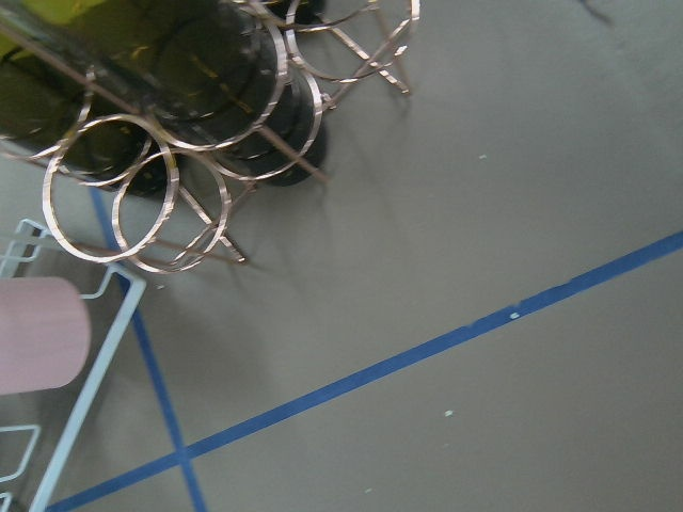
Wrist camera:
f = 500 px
[request] Are the camera and pixel (x=29, y=187) separated by more than 20 cm?
A: Yes B: No
[reply] A
[request] Pixel (x=90, y=156) or pixel (x=70, y=428), farther from camera?
A: pixel (x=90, y=156) B: pixel (x=70, y=428)
[reply] B
[request] Which object has the greater depth, pixel (x=543, y=237) or pixel (x=42, y=234)?
A: pixel (x=543, y=237) B: pixel (x=42, y=234)
[reply] B
[request] At what distance from the camera does pixel (x=231, y=328) appear?
A: 20 cm B: 130 cm C: 37 cm D: 69 cm
[reply] C
[request] How far does pixel (x=332, y=163) lie from the point of view of this shot?
A: 73 cm B: 37 cm C: 145 cm
[reply] B
[request] Based on this photo, what's the distance between pixel (x=29, y=187) and pixel (x=231, y=328)?
A: 48 cm B: 24 cm C: 12 cm
[reply] B
